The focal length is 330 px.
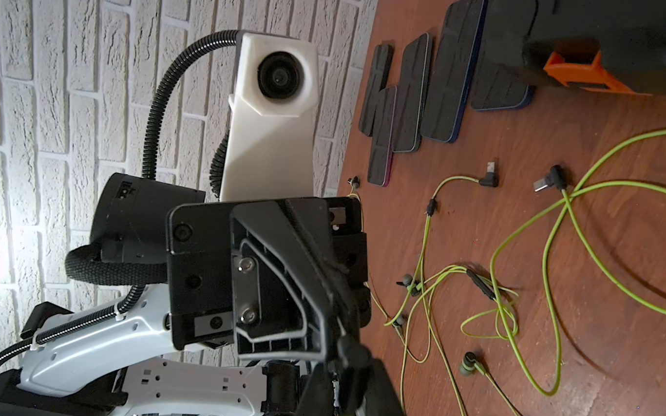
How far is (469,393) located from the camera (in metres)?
0.295

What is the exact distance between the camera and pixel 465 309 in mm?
309

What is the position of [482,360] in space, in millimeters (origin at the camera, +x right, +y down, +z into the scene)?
(131, 123, 284)

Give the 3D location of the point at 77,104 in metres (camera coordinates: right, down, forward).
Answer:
(-0.470, -0.180, 0.627)

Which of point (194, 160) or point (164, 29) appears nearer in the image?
point (164, 29)

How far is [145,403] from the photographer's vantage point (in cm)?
43.4

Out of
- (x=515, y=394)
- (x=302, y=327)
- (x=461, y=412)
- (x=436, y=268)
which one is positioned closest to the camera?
(x=302, y=327)

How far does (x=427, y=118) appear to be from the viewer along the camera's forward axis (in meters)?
0.390

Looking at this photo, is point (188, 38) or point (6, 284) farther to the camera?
point (6, 284)

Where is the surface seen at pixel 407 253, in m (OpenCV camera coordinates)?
(0.097, 0.054, 0.421)

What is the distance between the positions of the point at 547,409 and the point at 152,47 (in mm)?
749

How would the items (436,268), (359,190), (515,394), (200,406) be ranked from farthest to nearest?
(359,190)
(200,406)
(436,268)
(515,394)

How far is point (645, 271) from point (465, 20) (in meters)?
0.276

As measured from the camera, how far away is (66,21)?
58.6 centimetres

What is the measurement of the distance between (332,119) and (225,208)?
58.8 cm

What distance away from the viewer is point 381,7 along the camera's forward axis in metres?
0.592

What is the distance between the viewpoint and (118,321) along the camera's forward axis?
317 millimetres

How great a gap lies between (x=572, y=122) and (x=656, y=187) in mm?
69

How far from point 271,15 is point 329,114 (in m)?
0.213

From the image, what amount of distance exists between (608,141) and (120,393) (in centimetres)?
53.9

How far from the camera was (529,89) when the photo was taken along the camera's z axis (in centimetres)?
25.2

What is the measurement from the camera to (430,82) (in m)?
0.385

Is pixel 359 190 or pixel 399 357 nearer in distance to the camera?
pixel 399 357
